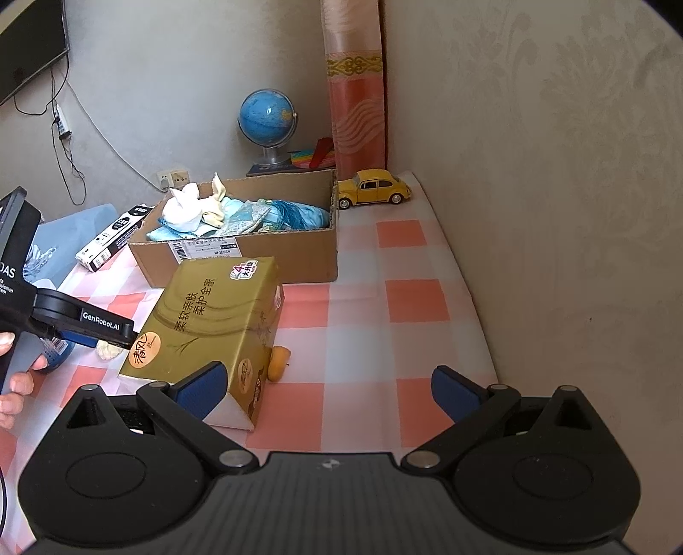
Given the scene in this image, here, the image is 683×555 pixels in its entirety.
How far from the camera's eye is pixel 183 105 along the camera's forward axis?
1.049 m

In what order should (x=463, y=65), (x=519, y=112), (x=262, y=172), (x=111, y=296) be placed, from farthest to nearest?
(x=262, y=172) → (x=111, y=296) → (x=463, y=65) → (x=519, y=112)

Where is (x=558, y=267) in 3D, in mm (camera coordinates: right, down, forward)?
(135, -16, 155)

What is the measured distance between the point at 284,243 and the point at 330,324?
8.6 cm

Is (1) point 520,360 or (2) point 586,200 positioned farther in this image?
(1) point 520,360

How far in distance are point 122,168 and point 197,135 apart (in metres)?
0.455

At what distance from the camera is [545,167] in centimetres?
15.4

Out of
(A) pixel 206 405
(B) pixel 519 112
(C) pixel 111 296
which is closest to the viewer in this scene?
(A) pixel 206 405

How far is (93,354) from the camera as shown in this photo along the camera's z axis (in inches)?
10.86

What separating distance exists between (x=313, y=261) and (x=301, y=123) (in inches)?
41.91

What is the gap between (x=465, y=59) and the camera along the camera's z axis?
23.0 centimetres

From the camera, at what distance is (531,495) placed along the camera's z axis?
40 mm

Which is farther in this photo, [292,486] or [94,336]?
[94,336]

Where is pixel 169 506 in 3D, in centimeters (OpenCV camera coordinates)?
(-2.7, 3.6, 3.9)

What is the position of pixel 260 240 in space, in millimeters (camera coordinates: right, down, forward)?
(-67, -49, 289)

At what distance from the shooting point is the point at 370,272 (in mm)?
332

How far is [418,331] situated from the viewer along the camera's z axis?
0.270 meters

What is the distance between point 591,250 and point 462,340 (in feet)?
0.494

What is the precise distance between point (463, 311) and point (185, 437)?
270 mm

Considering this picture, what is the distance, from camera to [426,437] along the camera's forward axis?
0.656ft

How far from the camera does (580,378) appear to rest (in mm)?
129

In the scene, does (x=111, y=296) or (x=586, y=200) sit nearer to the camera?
(x=586, y=200)

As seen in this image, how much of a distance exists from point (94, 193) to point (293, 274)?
5.405 ft
